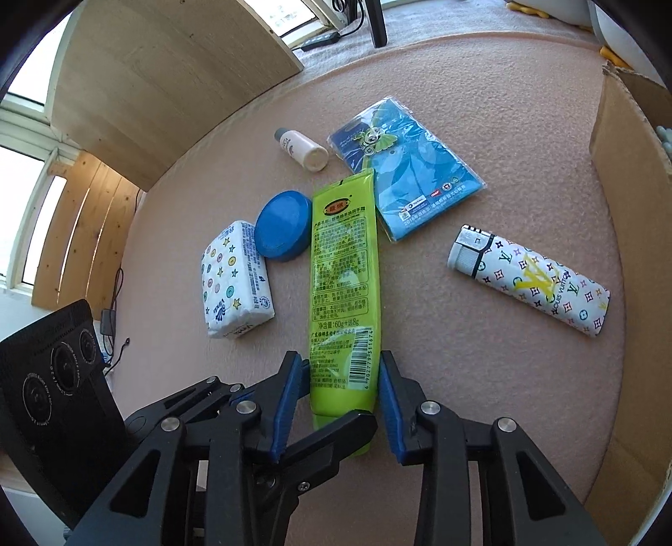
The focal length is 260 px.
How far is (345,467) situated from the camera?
123mm

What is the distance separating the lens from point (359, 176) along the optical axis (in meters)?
0.142

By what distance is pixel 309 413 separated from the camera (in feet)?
0.467

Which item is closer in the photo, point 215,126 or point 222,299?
point 222,299

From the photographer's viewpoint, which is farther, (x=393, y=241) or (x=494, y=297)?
(x=393, y=241)

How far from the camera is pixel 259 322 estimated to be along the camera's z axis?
0.166 metres

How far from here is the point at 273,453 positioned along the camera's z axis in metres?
0.063

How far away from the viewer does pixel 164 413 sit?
110mm

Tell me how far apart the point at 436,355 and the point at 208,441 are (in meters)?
0.101

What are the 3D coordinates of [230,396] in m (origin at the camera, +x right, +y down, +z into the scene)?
(-0.057, 0.056, 0.123)

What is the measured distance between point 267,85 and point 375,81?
0.627 feet

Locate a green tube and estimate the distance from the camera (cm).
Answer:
(345,269), 12.9 cm

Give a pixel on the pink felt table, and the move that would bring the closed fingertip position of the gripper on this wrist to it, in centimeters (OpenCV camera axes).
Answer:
(482, 378), offset (6.4, 0.2, -3.0)

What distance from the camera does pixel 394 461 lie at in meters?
0.111

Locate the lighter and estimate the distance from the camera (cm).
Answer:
[529,281], 8.7 cm

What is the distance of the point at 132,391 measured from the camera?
331 millimetres

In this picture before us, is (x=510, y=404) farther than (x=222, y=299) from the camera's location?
No

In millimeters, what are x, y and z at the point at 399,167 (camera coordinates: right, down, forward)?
(36, -71, 135)

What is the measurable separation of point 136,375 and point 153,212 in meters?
0.326

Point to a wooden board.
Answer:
(167, 84)

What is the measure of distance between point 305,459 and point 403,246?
110mm
